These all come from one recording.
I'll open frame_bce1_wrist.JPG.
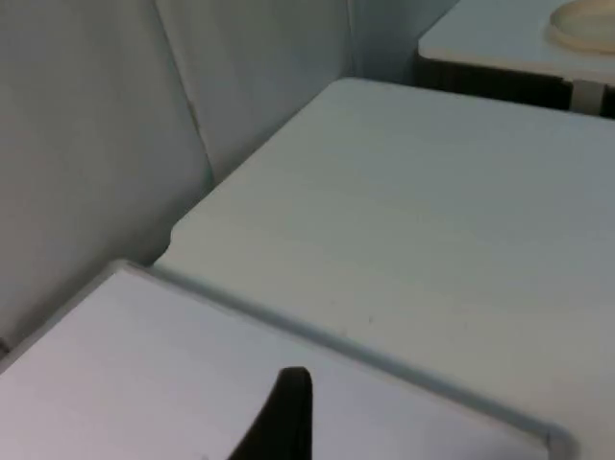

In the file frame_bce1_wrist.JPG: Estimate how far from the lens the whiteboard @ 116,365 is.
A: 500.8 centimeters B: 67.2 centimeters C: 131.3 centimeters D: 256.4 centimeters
B
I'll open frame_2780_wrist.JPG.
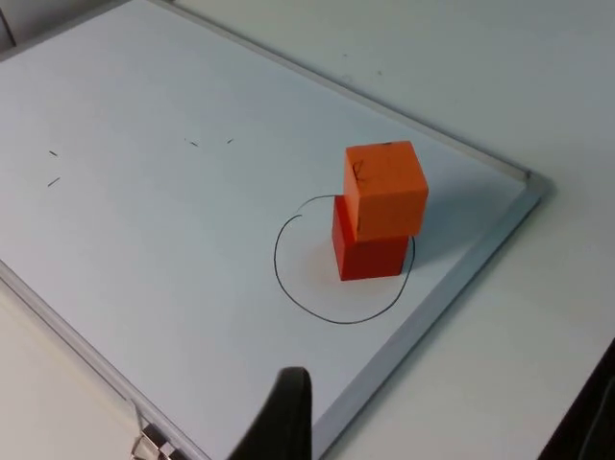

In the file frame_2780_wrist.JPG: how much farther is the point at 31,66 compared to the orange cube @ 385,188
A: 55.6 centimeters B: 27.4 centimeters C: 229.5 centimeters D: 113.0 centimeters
B
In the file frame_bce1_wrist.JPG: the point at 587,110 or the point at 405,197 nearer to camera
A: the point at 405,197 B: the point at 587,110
A
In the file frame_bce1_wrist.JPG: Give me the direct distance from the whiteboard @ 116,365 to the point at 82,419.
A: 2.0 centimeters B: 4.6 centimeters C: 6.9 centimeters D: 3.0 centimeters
C
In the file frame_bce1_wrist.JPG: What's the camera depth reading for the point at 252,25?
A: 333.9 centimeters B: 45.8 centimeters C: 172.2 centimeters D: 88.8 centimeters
D
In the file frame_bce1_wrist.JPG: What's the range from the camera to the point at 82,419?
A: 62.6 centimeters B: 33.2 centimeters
A
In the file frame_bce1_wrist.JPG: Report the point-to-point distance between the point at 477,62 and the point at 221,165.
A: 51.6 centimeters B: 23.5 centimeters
A
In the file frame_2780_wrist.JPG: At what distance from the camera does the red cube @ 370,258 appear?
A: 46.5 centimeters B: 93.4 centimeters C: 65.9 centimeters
A
